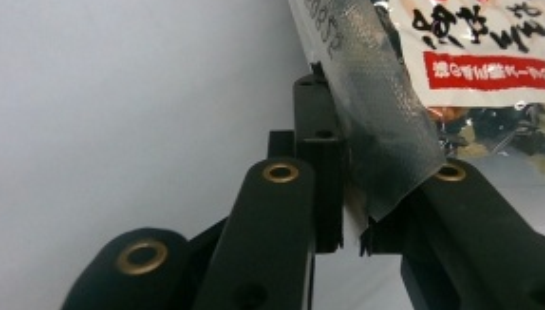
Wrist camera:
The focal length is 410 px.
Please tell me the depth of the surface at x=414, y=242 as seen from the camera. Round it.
8 cm
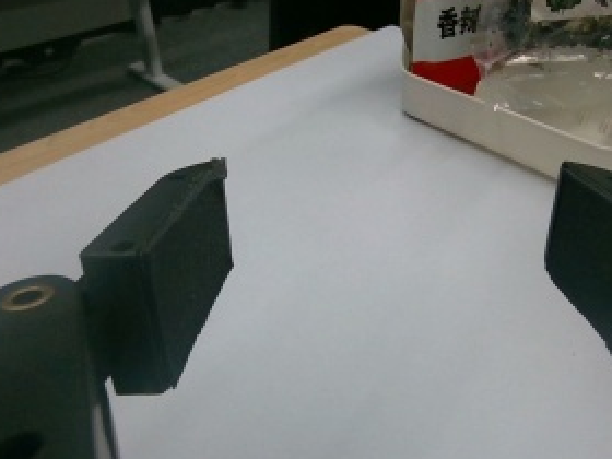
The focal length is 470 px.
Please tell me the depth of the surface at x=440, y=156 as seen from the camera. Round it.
43 cm
